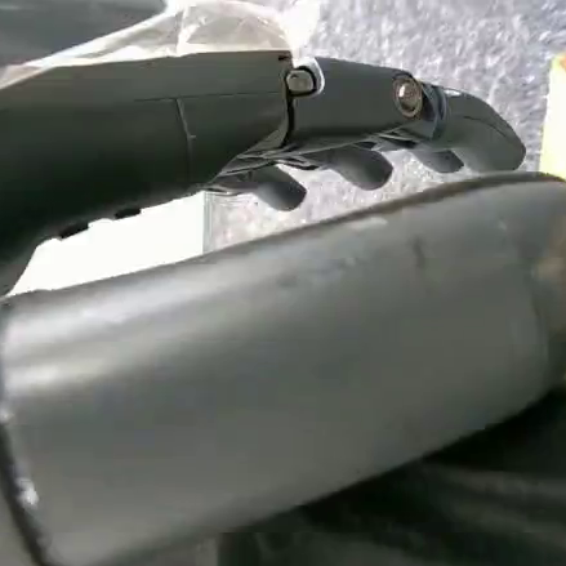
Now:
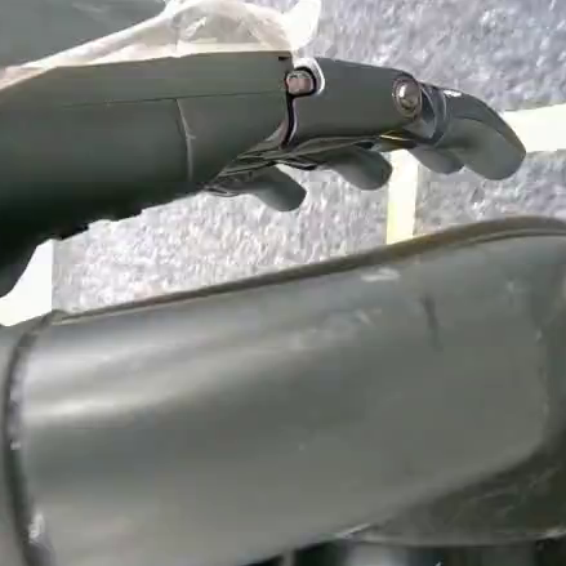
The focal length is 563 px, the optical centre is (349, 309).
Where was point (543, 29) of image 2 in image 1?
out of view
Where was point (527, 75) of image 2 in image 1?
out of view
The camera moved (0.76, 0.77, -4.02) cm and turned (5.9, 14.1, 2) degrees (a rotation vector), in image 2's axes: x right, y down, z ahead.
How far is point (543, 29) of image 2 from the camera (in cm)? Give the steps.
Same point in image 1: out of view, so can't triangulate
Depth ≈ 44.6 cm
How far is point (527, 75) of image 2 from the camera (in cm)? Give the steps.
Same point in image 1: out of view, so can't triangulate
Depth ≈ 45.8 cm
